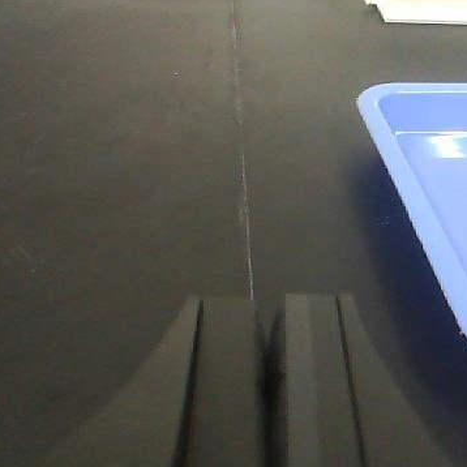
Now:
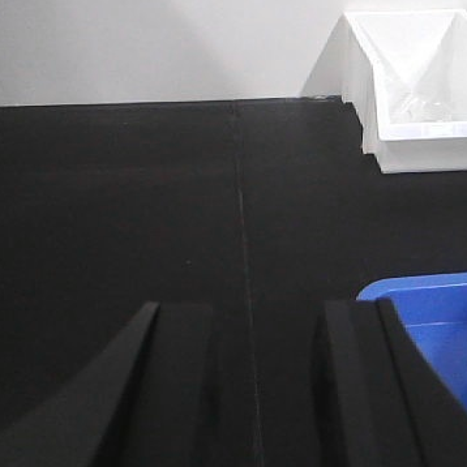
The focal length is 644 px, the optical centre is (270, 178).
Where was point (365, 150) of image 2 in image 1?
[368, 1]
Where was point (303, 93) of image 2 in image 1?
out of view
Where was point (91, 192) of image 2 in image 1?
[74, 14]
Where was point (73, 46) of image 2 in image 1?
out of view
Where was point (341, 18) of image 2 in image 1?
out of view
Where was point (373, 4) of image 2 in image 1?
out of view
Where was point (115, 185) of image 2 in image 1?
[100, 11]
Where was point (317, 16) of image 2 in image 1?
out of view
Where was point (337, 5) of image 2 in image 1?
out of view
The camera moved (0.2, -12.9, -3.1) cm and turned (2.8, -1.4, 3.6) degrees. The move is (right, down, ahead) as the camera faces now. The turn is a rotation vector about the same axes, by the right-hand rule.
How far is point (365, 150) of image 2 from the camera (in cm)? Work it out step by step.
Same point in image 1: (368, 1)
Lens distortion: small
Corrected for the turn = (368, 1) rotated by (-2.8, 1.4, -3.6) degrees = (373, 28)
Disparity in y = 28 - 150 = -122 px
Pixels from centre = 28 - 178 = -150 px
Depth = (focal length · move down - pixels from centre · move ahead) / disparity = (644 · (-12.9) - (-150) · (-3.1)) / (-122) = (-8307.6 - 465) / (-122) = -8772.6 / (-122) = 71.9 cm
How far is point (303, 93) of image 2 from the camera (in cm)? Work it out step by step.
Same point in image 1: out of view, so can't triangulate
Depth ≈ 86.4 cm
